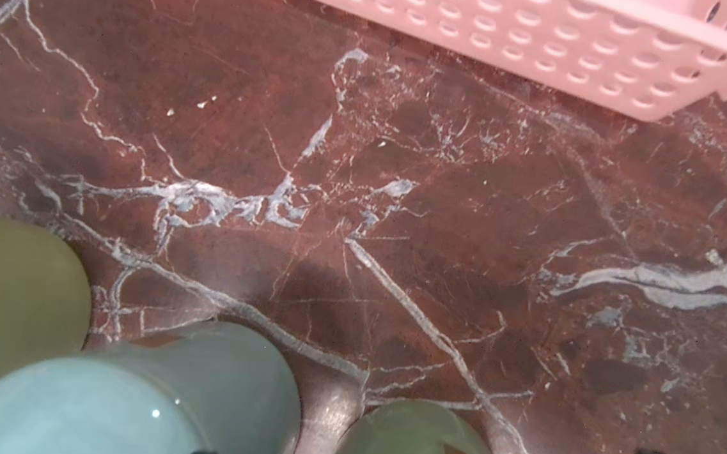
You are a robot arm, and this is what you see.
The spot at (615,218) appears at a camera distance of 188 millimeters.
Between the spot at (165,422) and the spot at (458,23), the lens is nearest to the spot at (165,422).
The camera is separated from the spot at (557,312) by 189 millimeters.
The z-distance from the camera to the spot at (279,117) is 216 millimeters.
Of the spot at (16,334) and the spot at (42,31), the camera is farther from the spot at (42,31).
